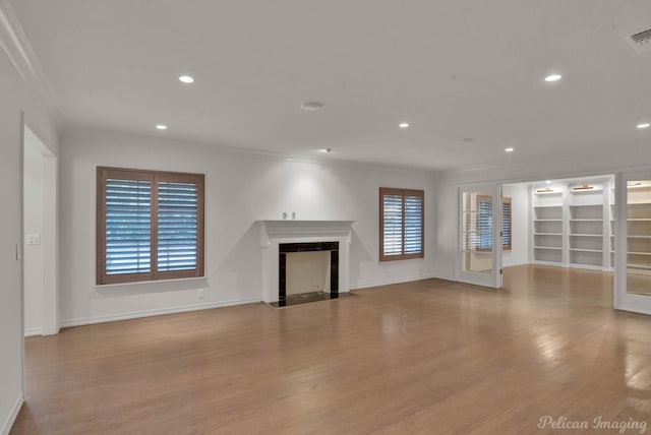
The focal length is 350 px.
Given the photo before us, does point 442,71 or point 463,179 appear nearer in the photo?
point 442,71

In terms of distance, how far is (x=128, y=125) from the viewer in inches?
168

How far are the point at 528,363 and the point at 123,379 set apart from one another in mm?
3704

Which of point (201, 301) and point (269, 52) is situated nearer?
point (269, 52)

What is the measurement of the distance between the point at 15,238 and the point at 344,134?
355 centimetres

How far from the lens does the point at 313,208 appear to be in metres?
6.45

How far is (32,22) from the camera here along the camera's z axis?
2.05 m

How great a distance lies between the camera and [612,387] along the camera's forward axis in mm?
2807

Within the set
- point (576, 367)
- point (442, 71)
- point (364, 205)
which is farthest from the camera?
point (364, 205)

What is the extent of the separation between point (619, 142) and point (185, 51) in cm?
601

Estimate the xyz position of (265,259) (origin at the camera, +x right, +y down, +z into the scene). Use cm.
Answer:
(-99, 70, 572)

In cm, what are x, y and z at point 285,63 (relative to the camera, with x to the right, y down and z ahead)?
(-30, -115, 258)

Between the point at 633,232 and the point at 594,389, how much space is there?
371 centimetres

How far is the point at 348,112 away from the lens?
146 inches

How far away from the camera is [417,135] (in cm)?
472

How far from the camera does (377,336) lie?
4062 mm

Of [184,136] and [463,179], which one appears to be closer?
[184,136]

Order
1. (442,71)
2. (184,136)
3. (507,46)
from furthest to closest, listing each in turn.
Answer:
(184,136) > (442,71) > (507,46)

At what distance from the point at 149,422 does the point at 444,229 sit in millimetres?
7022

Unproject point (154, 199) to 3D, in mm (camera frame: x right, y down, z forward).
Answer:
(-2431, -252, 4895)

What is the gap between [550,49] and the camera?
2.32 metres

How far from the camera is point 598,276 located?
8.40 metres

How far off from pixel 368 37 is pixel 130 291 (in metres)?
4.49
